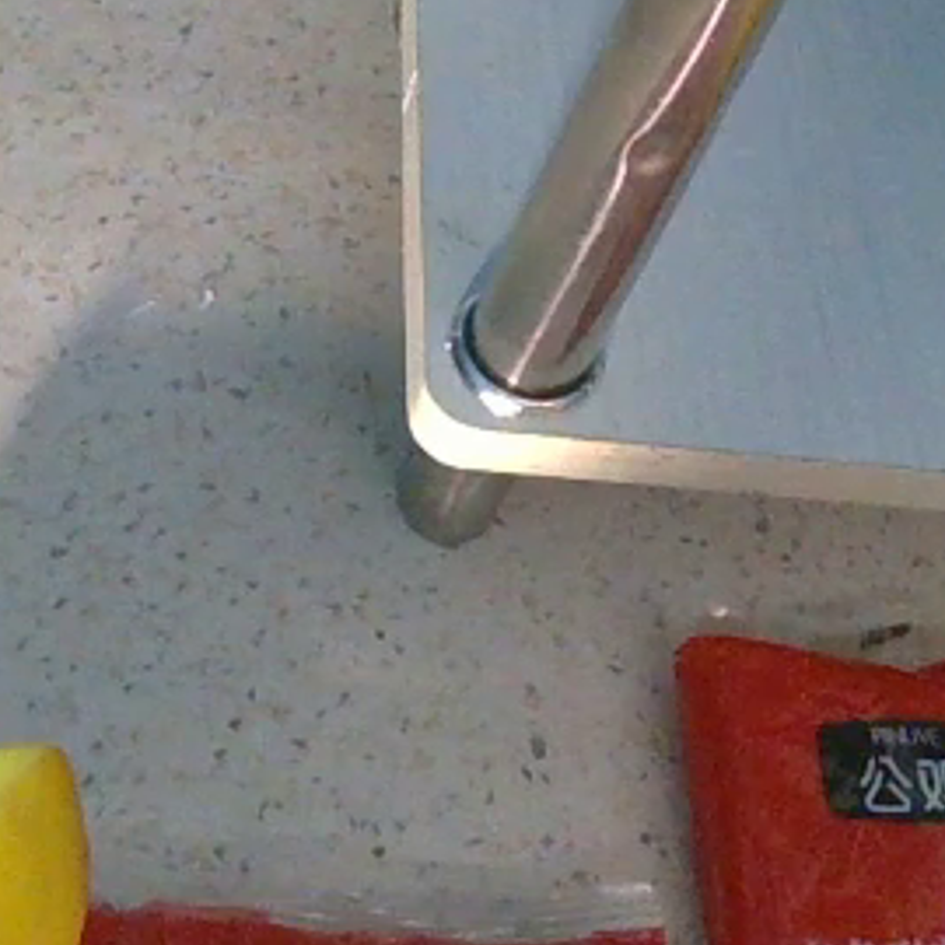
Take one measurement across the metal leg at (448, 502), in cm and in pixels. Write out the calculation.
Actual span ≈ 2.2 cm
Endpoints: (400, 485), (492, 517)
Span in the image = √((492 - 400)² + (517 - 485)²) = 97 px
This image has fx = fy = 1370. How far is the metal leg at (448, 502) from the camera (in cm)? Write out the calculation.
Distance from the camera = focal length × actual span / span in the image = 1370 × 2.2 / 97 = 31.1 cm
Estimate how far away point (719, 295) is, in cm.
29.2
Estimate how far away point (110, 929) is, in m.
0.227
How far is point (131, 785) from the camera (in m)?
0.263
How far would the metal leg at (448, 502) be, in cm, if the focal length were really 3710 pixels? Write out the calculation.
Distance from the camera = focal length × actual span / span in the image = 3710 × 2.2 / 97 = 84.1 cm
